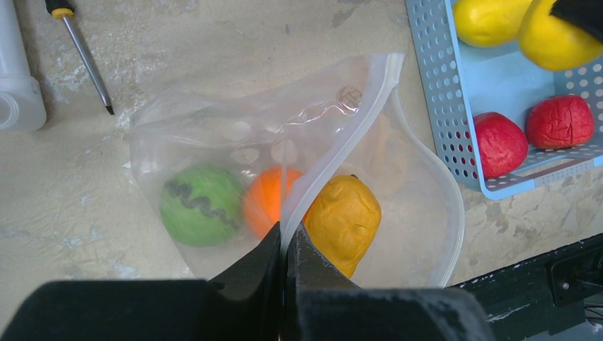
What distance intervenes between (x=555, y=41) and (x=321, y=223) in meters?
0.246

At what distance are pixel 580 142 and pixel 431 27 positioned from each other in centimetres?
22.9

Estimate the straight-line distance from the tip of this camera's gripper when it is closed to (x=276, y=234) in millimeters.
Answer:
29

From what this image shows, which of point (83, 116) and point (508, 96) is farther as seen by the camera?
point (508, 96)

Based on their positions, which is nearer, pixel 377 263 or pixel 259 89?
pixel 259 89

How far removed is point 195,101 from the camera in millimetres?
333

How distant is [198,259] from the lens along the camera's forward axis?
348 millimetres

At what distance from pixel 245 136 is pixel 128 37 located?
157mm

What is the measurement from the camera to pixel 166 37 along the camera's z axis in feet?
1.054

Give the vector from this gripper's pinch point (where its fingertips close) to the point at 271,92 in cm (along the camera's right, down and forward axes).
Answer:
(-3.1, -11.6, 19.8)

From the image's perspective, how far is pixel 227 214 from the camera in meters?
0.283

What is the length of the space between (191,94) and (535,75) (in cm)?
44.0

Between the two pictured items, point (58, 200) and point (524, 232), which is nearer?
point (58, 200)

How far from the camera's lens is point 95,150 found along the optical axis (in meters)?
0.320

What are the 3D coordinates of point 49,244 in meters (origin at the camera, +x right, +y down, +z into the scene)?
(-0.273, 0.075, 0.321)

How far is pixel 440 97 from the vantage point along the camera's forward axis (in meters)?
0.347

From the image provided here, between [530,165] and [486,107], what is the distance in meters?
0.089

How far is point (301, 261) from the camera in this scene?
9.3cm

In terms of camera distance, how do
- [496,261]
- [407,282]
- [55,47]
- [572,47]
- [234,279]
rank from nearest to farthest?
[234,279]
[572,47]
[55,47]
[407,282]
[496,261]

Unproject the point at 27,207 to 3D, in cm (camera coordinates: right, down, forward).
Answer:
(-29.0, 3.6, 31.4)

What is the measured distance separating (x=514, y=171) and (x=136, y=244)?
0.441 metres

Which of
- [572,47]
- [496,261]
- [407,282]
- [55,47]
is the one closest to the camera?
[572,47]

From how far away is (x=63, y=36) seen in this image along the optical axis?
30.3 centimetres

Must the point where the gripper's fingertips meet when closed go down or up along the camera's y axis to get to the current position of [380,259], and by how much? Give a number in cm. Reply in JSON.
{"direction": "down", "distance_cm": 8.7}

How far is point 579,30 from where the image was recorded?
23.8cm

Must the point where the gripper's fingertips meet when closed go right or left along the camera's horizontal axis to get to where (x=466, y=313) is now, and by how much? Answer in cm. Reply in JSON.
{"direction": "right", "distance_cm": 2.5}

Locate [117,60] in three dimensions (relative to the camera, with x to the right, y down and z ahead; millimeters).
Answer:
(-196, -118, 315)
